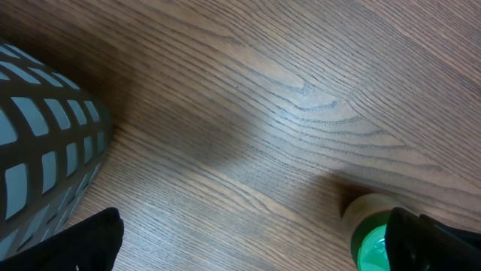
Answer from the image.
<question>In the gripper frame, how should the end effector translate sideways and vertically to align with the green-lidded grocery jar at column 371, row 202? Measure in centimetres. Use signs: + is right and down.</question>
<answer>(+13.6, +10.1)</answer>
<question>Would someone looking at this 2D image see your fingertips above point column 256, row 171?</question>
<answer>no</answer>
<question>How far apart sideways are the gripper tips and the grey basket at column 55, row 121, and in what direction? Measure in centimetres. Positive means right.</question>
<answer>-10.0</answer>
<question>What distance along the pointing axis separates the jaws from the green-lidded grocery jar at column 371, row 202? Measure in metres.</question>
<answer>0.126</answer>
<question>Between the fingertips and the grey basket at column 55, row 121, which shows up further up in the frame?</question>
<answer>the grey basket at column 55, row 121</answer>
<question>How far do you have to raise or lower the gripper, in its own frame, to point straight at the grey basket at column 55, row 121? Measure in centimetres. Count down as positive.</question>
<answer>-2.2</answer>
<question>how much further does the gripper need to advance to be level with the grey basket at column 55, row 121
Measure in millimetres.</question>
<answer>50</answer>
